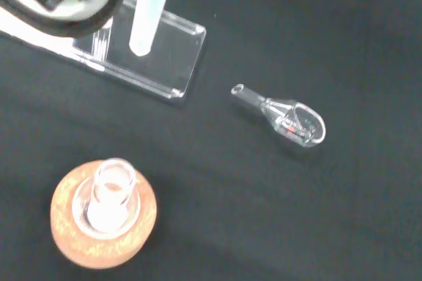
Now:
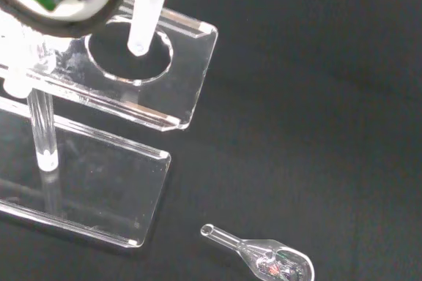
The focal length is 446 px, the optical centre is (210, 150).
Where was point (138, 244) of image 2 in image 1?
[179, 94]
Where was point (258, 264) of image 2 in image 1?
[278, 120]
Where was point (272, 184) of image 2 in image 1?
[290, 65]
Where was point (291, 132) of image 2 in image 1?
[306, 27]
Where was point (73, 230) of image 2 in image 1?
[125, 79]
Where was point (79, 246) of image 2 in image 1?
[130, 91]
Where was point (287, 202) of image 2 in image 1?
[302, 80]
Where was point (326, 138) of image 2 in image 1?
[335, 35]
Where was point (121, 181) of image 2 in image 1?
[163, 47]
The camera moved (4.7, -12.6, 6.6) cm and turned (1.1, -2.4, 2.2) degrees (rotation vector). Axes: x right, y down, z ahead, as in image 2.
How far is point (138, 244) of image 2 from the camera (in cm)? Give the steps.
In image 1: (179, 94)
Lens distortion: small
Corrected for the turn = (179, 94) rotated by (-1.1, 2.4, -2.2) degrees = (196, 104)
Disparity in y = 104 - 244 = -140 px
Pixels from centre = 104 - 150 = -46 px
Depth = (focal length * move down - pixels from centre * move ahead) / disparity = (446 * (-12.6) - (-46) * 6.6) / (-140) = (-5619.6 - (-303.6)) / (-140) = -5316 / (-140) = 38.0 cm
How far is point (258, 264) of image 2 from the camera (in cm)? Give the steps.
In image 1: (278, 120)
Lens distortion: small
Corrected for the turn = (278, 120) rotated by (-1.1, 2.4, -2.2) degrees = (296, 125)
Disparity in y = 125 - 264 = -139 px
Pixels from centre = 125 - 150 = -25 px
Depth = (focal length * move down - pixels from centre * move ahead) / disparity = (446 * (-12.6) - (-25) * 6.6) / (-139) = (-5619.6 - (-165)) / (-139) = -5454.6 / (-139) = 39.2 cm
